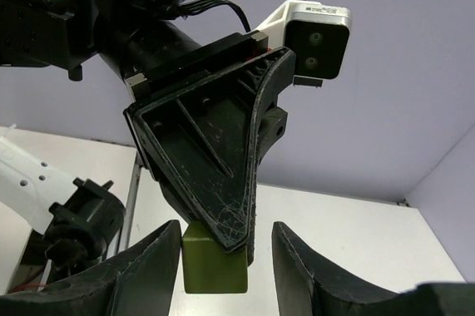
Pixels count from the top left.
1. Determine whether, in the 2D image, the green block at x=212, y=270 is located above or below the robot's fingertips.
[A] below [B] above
[A] below
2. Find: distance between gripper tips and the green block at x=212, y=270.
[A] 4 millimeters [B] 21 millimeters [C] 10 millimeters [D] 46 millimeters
[B] 21 millimeters
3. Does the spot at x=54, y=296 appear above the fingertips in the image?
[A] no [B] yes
[A] no
